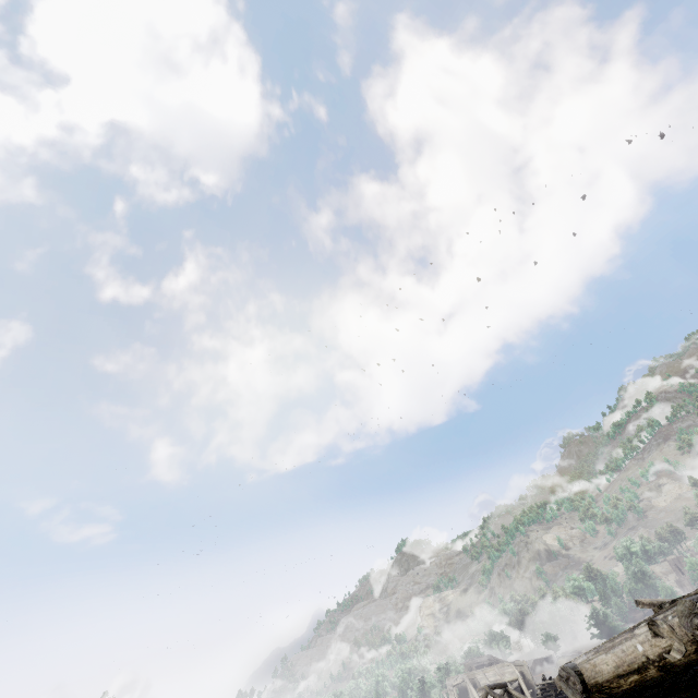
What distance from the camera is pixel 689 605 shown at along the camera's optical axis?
3.23 meters

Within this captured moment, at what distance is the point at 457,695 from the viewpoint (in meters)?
50.3

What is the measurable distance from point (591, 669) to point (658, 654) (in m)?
0.86

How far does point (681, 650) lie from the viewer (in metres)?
3.39

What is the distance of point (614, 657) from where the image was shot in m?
3.88

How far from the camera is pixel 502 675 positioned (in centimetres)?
4991

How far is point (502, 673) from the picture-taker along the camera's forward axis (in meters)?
50.8

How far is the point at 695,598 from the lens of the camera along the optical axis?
327cm

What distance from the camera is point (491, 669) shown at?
170 feet

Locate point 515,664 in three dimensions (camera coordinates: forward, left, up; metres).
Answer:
(52.06, -24.81, -47.10)

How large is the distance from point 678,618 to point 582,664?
5.02 ft

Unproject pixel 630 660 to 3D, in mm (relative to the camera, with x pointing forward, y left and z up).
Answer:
(3730, -3014, -3328)

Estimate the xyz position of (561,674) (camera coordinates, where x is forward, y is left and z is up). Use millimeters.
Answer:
(4242, -2578, -3957)

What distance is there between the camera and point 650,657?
11.8 ft
